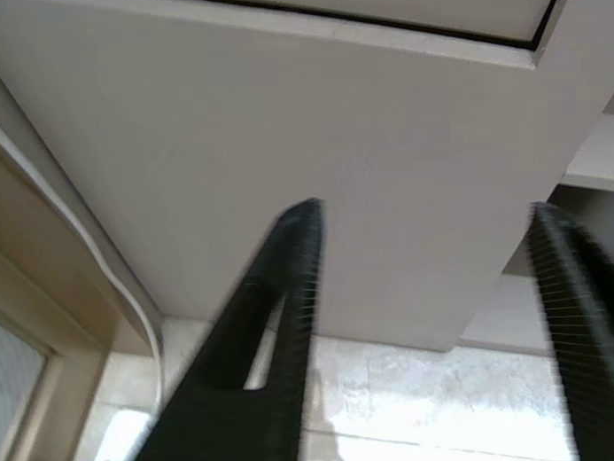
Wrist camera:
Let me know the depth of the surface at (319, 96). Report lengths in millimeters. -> Approximately 382 mm.
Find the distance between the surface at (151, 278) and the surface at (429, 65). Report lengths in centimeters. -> They're about 46.2 cm apart.
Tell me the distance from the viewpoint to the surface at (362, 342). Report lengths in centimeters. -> The surface at (362, 342) sits about 79.3 cm away.
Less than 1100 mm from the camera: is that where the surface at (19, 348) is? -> yes
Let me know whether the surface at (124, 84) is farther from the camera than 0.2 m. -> yes
